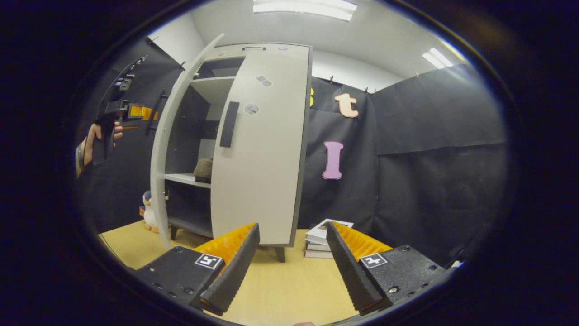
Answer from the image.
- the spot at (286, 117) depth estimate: 16.4 in.
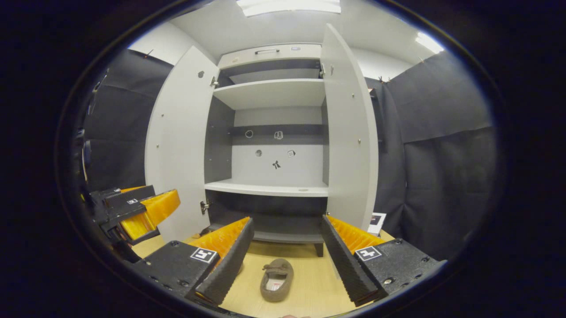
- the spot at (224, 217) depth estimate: 22.1 in.
